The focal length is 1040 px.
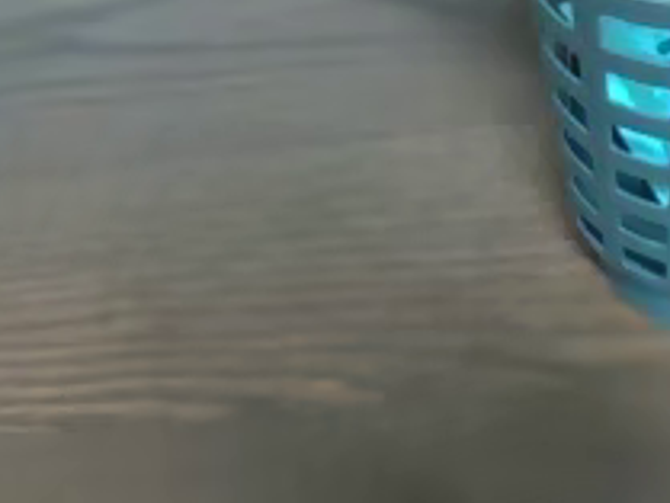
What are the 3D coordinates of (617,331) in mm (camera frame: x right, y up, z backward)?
(112, -32, -405)

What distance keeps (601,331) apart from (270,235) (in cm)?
15.3

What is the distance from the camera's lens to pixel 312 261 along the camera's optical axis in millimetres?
457

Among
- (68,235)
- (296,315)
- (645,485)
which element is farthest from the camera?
(68,235)

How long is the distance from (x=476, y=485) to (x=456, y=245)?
0.11m

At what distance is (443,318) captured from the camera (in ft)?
1.40

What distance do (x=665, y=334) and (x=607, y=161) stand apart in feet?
0.34

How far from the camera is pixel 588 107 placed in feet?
1.02

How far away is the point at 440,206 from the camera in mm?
463

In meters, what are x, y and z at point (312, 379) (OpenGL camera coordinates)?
(-0.008, -0.052, -0.419)

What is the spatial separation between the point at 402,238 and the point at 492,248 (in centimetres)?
4.0

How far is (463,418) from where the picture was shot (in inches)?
15.58

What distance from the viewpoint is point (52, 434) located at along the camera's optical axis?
42.8 cm

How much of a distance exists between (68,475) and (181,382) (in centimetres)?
5.7

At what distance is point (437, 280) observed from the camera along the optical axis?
17.25 inches

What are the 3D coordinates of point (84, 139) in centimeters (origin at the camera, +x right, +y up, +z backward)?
(-12.5, 5.6, -53.4)

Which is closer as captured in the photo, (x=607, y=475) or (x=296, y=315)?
(x=607, y=475)

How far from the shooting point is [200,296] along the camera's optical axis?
458mm

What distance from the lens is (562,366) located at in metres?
0.40

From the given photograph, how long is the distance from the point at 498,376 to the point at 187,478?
0.13 meters

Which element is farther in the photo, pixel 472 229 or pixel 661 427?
pixel 472 229

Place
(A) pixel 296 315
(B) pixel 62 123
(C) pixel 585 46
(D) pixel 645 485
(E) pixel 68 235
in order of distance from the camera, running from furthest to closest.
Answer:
(B) pixel 62 123 → (E) pixel 68 235 → (A) pixel 296 315 → (D) pixel 645 485 → (C) pixel 585 46

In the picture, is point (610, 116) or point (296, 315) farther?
point (296, 315)
